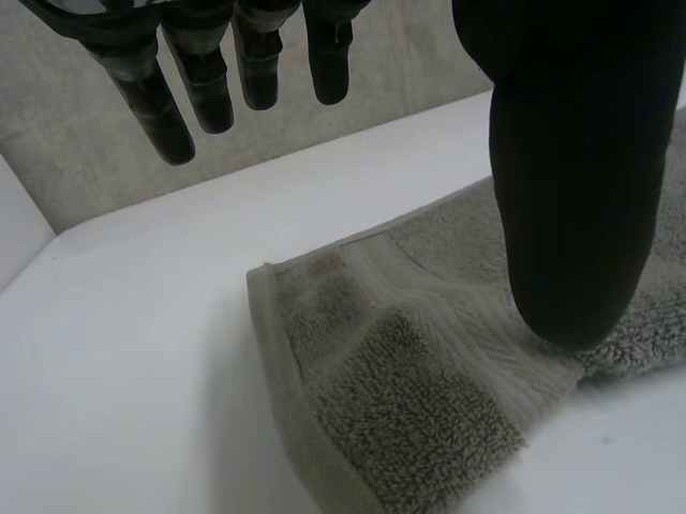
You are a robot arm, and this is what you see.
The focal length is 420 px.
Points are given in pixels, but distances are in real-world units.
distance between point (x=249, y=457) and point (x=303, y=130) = 54 cm.
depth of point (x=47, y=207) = 60 cm.
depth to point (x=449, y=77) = 65 cm.
